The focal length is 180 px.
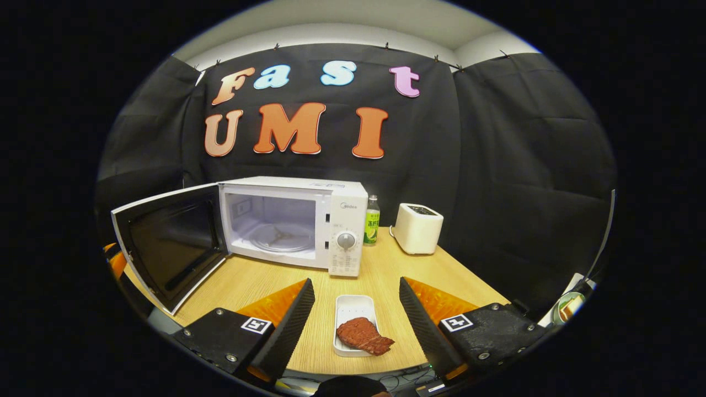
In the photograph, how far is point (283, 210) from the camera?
653 millimetres

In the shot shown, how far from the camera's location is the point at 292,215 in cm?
66.4

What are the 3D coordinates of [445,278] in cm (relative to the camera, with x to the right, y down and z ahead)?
(26.2, 24.7, 40.9)

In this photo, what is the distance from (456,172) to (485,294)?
0.772 m

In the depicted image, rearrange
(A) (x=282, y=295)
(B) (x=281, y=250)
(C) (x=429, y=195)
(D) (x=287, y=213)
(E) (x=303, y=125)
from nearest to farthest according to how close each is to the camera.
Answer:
(A) (x=282, y=295)
(B) (x=281, y=250)
(D) (x=287, y=213)
(E) (x=303, y=125)
(C) (x=429, y=195)

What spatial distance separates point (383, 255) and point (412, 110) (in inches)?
33.01

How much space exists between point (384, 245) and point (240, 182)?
55.5 centimetres

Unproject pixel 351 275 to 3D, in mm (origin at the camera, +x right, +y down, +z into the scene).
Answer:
(-10, 214, 417)

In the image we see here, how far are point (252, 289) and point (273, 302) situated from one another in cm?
32.6

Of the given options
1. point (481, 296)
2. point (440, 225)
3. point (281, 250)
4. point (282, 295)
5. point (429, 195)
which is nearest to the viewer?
point (282, 295)

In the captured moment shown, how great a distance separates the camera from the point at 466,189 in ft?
2.665

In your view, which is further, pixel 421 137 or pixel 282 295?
pixel 421 137

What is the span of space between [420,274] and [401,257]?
11.7 cm

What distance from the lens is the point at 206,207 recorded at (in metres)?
0.330

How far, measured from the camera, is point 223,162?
27.93 inches

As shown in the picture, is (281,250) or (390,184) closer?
(281,250)

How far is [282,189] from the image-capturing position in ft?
1.294

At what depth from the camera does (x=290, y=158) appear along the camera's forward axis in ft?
2.614

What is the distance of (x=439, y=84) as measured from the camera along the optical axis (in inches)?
30.02

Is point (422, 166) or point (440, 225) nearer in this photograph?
point (440, 225)

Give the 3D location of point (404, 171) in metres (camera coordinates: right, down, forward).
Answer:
(0.256, -0.183, 0.860)

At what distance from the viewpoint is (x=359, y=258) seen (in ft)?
1.337

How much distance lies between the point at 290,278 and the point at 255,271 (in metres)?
0.107
